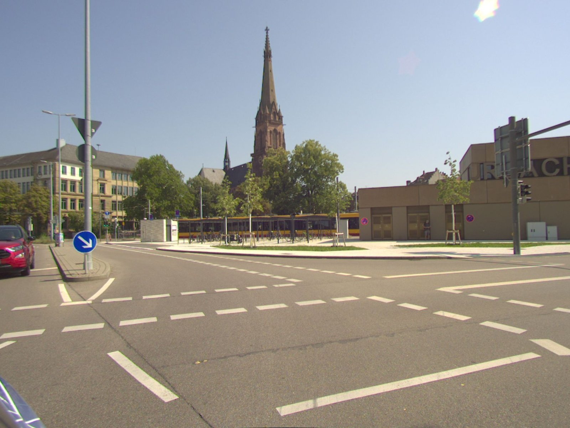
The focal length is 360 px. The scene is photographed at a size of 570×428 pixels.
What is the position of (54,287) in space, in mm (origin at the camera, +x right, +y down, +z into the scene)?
(-5384, 1667, 8326)

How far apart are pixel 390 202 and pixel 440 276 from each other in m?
22.5

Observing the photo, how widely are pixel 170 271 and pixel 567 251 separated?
18.0 m

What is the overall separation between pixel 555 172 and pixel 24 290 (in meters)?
32.3

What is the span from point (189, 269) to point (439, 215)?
78.1 feet

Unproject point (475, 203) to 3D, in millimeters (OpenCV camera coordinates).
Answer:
(15137, -842, 28271)

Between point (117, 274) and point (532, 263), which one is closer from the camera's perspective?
point (117, 274)

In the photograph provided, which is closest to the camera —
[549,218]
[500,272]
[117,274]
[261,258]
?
[500,272]

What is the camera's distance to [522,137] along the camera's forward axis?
15890mm

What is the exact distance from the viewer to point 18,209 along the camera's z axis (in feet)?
259

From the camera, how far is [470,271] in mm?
9693

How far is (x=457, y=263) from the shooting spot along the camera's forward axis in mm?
12202

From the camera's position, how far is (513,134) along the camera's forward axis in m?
16.3

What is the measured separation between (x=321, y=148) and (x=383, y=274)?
70.1 meters

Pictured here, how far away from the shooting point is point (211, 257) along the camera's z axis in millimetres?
16993

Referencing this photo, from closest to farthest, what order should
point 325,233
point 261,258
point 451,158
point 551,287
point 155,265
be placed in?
point 551,287 < point 155,265 < point 261,258 < point 451,158 < point 325,233

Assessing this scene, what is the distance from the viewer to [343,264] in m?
12.1

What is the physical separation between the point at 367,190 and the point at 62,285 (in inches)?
1030

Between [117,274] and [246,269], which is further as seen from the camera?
[246,269]

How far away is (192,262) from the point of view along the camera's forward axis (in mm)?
14048

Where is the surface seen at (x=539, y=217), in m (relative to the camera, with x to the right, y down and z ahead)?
(19.12, 0.24, 26.71)

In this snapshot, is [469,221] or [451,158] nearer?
[451,158]

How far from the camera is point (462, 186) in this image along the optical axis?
22954mm
